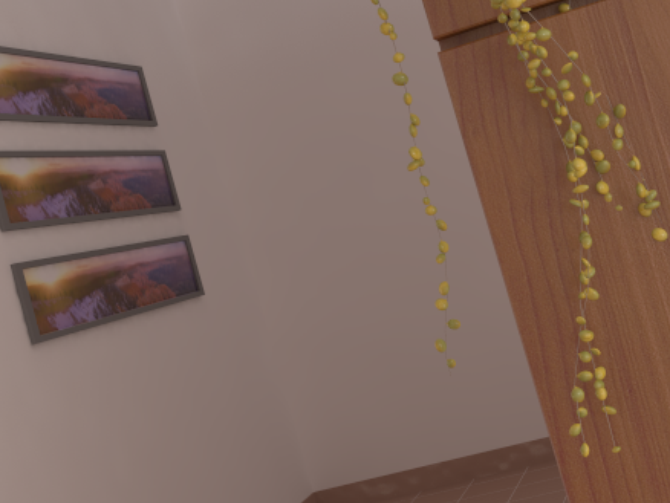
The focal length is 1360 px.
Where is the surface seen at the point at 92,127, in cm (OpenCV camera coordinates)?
(-87, -45, 485)

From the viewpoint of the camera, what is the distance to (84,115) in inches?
189

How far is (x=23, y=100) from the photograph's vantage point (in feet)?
14.4

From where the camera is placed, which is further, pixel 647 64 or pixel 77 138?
pixel 77 138

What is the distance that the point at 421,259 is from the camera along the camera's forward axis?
582 centimetres

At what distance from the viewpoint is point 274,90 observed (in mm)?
5936

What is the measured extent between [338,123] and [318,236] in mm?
502

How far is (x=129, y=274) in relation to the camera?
189 inches

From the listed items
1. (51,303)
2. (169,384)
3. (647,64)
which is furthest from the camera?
(169,384)

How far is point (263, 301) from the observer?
19.7ft

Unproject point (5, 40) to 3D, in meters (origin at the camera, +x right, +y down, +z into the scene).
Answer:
(-1.08, -0.69, 4.39)

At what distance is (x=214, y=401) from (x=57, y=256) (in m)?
1.14

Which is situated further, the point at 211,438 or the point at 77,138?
the point at 211,438

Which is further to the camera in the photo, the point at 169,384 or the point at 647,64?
the point at 169,384

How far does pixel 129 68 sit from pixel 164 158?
38 centimetres

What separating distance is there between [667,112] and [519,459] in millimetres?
4946

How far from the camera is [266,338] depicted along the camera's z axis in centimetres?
598

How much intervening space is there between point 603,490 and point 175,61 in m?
5.02

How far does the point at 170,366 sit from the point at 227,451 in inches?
19.2

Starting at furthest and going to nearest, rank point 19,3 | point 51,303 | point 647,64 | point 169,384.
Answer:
point 169,384 > point 19,3 > point 51,303 > point 647,64

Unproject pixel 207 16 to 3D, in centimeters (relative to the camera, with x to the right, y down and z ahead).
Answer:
(-57, -105, 599)

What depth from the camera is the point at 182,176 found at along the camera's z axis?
5.55m

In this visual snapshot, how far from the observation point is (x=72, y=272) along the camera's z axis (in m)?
4.40
